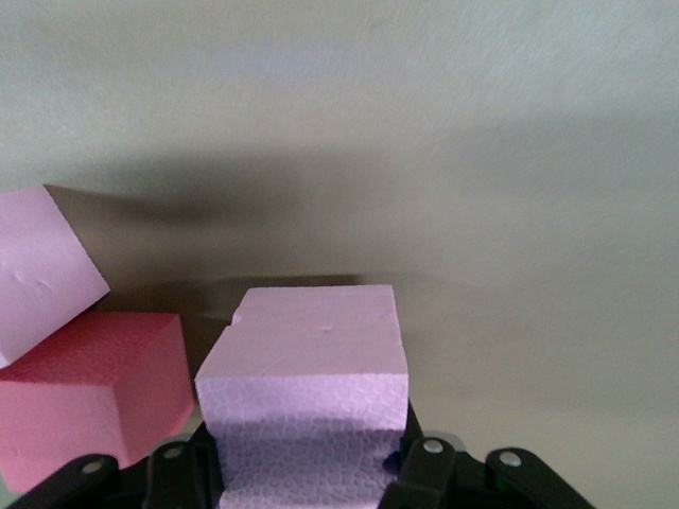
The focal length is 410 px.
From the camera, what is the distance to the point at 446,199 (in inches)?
7.09

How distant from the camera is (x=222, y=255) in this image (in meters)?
0.20

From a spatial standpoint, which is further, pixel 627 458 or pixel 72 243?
pixel 627 458

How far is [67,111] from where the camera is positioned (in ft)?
0.59

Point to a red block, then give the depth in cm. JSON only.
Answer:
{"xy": [90, 403], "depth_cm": 15.4}

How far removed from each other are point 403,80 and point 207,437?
14.8cm

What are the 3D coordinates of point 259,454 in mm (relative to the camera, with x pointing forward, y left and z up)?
(121, 24, -59)

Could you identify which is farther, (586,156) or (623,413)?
(623,413)

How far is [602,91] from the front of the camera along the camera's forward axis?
0.527ft

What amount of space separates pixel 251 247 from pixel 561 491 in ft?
0.49

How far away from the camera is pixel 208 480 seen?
0.12m

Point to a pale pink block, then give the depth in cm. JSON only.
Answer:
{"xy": [308, 366], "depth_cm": 11.6}

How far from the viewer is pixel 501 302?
19.4 cm

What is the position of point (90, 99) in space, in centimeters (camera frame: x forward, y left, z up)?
(17.7, 10.9, 6.9)

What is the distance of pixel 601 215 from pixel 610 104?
46 mm

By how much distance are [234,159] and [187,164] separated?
2.2 centimetres

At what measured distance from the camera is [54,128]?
0.18m

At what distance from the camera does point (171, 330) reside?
200mm

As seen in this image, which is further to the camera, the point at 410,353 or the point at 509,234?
the point at 410,353
